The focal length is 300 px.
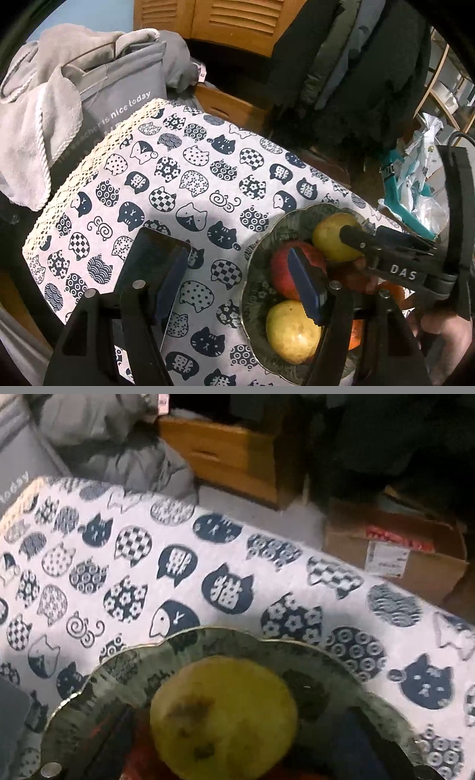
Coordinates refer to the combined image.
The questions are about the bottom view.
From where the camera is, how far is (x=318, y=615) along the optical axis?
19.7 centimetres

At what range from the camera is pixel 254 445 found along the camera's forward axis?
58.5 cm

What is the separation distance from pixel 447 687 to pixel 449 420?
362 mm

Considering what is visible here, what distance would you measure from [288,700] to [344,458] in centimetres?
32.8

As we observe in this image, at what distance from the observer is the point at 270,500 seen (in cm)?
70.6

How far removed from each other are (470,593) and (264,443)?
474mm

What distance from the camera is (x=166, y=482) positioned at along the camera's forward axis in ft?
2.353

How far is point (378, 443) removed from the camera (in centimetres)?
30.6

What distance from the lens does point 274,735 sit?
10.7 cm

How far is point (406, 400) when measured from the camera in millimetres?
250

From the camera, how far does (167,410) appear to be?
2.184ft

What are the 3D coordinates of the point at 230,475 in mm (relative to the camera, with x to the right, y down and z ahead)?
(-17, -272, 708)

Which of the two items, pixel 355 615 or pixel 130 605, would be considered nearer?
pixel 355 615

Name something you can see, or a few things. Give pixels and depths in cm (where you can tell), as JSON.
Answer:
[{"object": "cardboard box", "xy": [398, 547], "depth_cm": 46.1}, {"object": "yellow fruit", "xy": [226, 721], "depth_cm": 10.3}, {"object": "cat-print tablecloth", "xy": [300, 587], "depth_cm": 20.6}, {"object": "dark patterned plate", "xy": [201, 634]}]

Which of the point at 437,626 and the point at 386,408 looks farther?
the point at 386,408

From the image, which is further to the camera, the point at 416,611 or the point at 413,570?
the point at 413,570

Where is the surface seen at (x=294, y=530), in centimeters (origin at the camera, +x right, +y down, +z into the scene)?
(13.5, -13.5, 70.9)

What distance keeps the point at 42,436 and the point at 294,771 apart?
1.610 ft
